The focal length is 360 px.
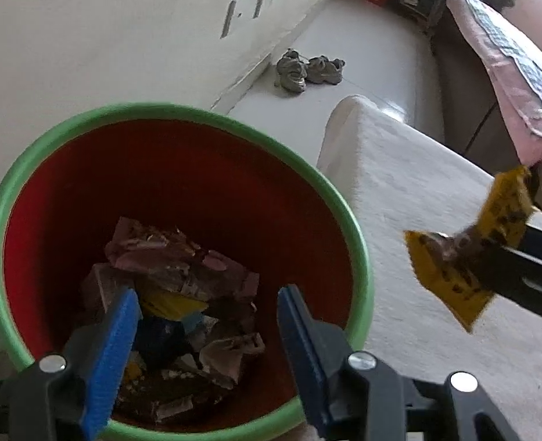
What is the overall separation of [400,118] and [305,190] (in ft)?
3.88

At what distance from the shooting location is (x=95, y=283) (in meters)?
0.30

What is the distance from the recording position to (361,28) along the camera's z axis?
1727 mm

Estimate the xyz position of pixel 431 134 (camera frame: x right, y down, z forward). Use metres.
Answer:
(0.659, -0.334, 1.315)

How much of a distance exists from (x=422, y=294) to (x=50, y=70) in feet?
1.32

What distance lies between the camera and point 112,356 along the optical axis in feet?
0.27

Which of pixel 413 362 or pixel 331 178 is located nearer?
pixel 413 362

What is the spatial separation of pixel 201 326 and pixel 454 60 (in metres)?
1.76

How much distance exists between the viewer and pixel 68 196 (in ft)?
0.81

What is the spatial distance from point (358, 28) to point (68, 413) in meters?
2.05

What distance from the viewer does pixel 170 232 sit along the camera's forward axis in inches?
13.60

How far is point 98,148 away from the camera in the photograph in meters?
0.25

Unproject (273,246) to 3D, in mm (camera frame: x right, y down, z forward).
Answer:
(3, 24, 325)

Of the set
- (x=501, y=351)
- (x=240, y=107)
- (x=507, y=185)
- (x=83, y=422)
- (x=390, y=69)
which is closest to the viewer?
(x=83, y=422)

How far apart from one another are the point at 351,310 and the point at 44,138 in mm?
229

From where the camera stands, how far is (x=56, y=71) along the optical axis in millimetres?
291

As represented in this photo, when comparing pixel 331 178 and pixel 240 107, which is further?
pixel 240 107

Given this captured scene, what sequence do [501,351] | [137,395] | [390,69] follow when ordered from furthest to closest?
1. [390,69]
2. [501,351]
3. [137,395]

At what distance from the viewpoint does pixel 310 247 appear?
0.937ft

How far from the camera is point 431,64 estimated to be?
1.78m

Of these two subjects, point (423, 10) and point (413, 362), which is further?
point (423, 10)

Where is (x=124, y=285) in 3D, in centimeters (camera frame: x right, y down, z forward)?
(-13.8, 6.4, 31.8)

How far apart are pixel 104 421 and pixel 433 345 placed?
0.848 ft
